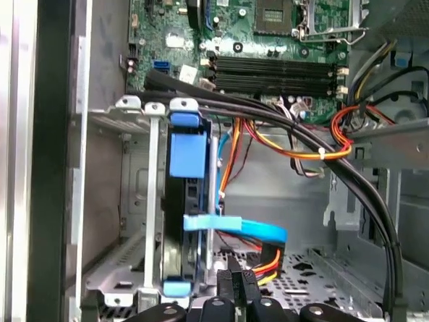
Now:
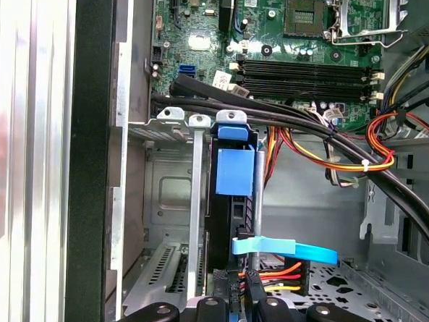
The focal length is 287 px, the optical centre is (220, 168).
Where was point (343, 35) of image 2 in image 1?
[311, 33]
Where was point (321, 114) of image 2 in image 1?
[288, 108]
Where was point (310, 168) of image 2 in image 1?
[281, 160]
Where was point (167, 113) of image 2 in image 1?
[125, 101]
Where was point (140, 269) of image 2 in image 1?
[112, 253]
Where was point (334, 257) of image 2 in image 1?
[280, 235]
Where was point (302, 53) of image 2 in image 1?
[272, 49]
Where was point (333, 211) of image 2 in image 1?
[304, 201]
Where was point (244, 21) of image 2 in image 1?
[215, 19]
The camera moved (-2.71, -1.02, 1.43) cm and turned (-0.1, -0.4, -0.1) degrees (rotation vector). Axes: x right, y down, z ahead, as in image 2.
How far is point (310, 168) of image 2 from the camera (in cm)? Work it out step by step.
Match in image 1: (281, 160)
Lens distortion: small
Corrected for the turn = (281, 160) rotated by (0.1, 0.4, 0.1) degrees = (283, 160)
Shift in x = 283 - 310 = -27 px
Pixels from centre = 283 - 220 = 63 px
Depth = (focal length × move right - pixels from centre × move ahead) / shift = (287 × (-2.71) - 63 × 1.43) / (-27) = (-777.77 - 90.09) / (-27) = -867.86 / (-27) = 32.1 cm
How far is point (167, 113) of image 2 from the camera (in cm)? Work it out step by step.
Match in image 1: (125, 101)
Lens distortion: small
Corrected for the turn = (125, 101) rotated by (0.1, 0.4, 0.1) degrees = (127, 100)
Shift in x = 127 - 167 = -40 px
Pixels from centre = 127 - 220 = -93 px
Depth = (focal length × move right - pixels from centre × move ahead) / shift = (287 × (-2.71) - (-93) × 1.43) / (-40) = (-777.77 - (-132.99)) / (-40) = -644.78 / (-40) = 16.1 cm
